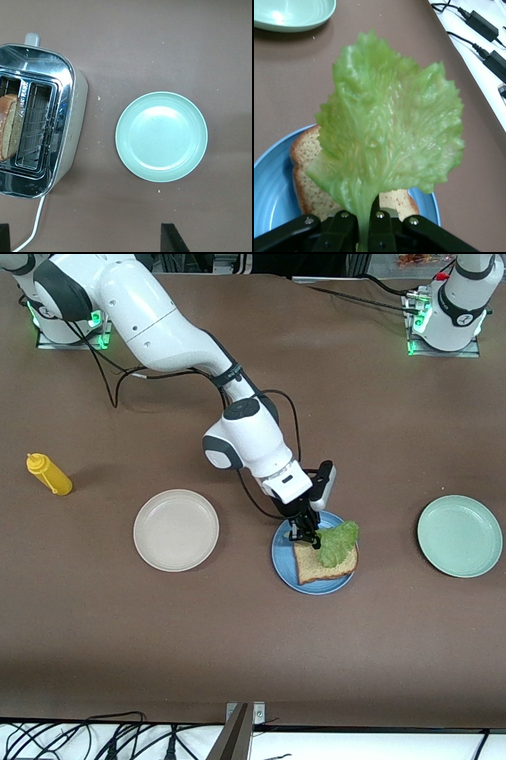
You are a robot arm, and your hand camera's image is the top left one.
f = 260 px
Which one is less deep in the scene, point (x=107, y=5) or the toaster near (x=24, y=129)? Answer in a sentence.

Between point (x=107, y=5) and the toaster near (x=24, y=129), the one more in the foreground is the toaster near (x=24, y=129).

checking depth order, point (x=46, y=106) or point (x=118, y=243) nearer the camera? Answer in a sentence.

Measured from the camera, the closer of point (x=46, y=106) and point (x=118, y=243) is point (x=46, y=106).

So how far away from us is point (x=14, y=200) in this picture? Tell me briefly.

The z-distance from the camera to point (x=14, y=200) is 58.8 centimetres.

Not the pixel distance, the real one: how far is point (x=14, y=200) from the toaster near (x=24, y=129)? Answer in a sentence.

The Euclidean distance from point (x=14, y=200) to the toaster near (x=24, y=129) measures 26.0 centimetres.

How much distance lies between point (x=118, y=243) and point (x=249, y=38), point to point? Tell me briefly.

The estimated distance from point (x=249, y=38) to point (x=118, y=243) is 54.7 centimetres.

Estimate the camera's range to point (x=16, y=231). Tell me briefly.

The z-distance from the camera to point (x=16, y=231) is 59.2 centimetres.

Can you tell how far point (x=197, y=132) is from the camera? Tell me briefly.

The camera sees point (x=197, y=132) at a depth of 57.6 centimetres.

